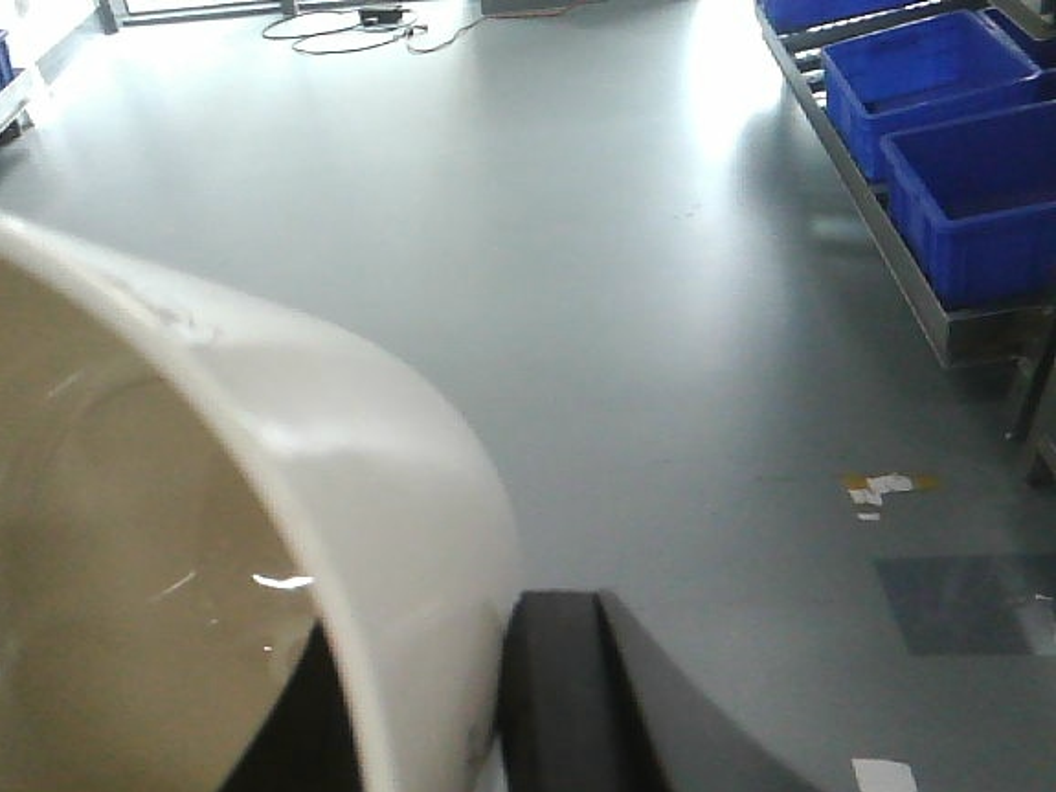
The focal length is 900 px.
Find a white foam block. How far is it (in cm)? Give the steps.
Position in the image: (878, 776)
Opposite edges: (856, 778), (913, 778)
Size in pixels = 913 − 856 = 57 px
Real size ≈ 6.8 cm
Distance from the camera = focal length × real size / size in pixels = 900 × 6.8 / 57 = 107.4 cm
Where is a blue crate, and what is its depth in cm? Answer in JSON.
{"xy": [939, 68], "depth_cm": 195.2}
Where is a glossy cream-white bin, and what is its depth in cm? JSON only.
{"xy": [131, 451], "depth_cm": 16.8}
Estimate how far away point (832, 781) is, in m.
1.129
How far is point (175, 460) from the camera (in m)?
0.169
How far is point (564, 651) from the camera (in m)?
0.105
